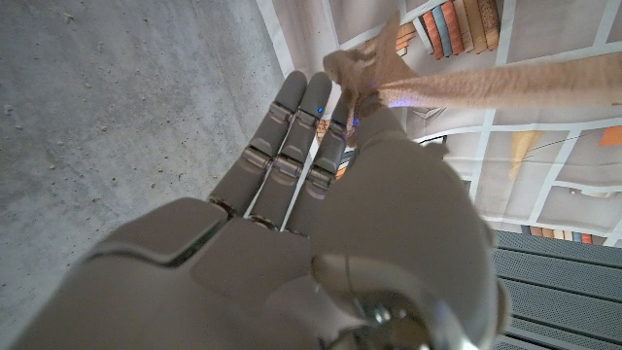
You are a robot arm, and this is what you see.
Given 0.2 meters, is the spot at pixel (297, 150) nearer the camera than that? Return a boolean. True
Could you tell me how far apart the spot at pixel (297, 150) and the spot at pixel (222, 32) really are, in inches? About 22.6 inches
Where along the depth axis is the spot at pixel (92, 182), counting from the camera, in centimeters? About 34.4 centimeters
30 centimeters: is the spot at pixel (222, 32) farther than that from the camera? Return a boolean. True
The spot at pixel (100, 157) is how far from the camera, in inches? About 13.8 inches
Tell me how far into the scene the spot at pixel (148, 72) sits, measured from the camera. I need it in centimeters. About 40.1 centimeters
